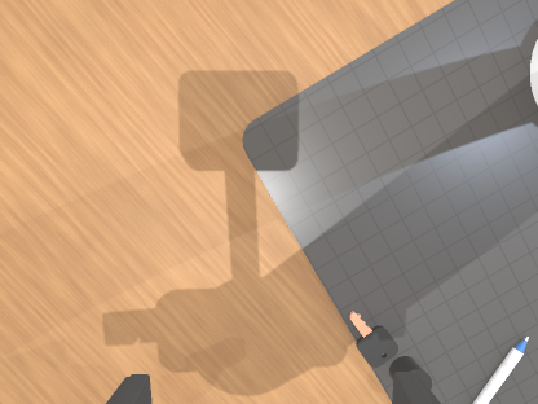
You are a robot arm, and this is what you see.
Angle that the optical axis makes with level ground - 85°
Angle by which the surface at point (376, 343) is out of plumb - 90°
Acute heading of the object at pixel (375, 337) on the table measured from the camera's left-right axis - 54°
